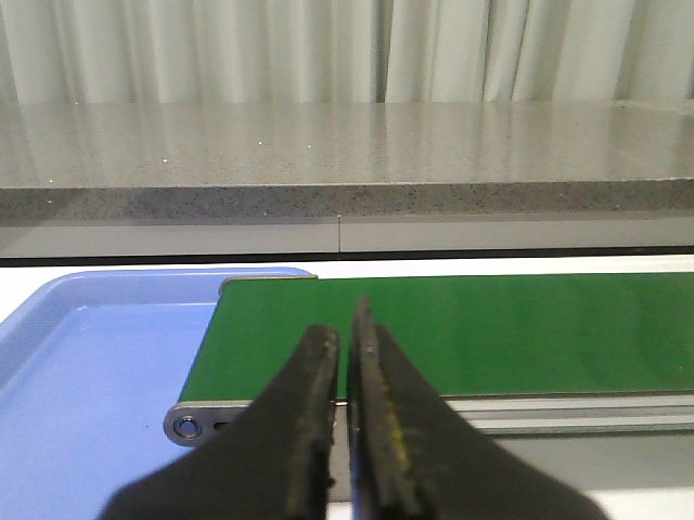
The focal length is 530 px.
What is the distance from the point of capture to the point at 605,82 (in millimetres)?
1190

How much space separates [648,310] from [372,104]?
859 millimetres

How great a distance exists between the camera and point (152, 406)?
0.394m

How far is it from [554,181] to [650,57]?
79.3 centimetres

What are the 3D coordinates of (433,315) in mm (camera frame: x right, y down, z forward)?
(62, 58, 388)

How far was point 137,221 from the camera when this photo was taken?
0.609 m

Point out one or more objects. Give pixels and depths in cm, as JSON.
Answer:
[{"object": "blue tray", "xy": [88, 369], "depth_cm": 43.6}]

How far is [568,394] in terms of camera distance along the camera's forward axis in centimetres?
30.5

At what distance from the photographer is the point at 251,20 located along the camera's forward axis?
3.678 ft

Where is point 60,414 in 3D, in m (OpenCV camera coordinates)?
(-0.208, 0.129, 0.388)

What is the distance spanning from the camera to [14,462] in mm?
346

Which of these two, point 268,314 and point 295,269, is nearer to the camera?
point 268,314

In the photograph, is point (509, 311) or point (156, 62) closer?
point (509, 311)

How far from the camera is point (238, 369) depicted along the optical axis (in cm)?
33.1

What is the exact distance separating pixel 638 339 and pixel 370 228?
32.5cm

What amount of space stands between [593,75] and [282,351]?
1.109m

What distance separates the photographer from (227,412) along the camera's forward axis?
0.976ft

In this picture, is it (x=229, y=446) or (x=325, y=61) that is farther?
(x=325, y=61)
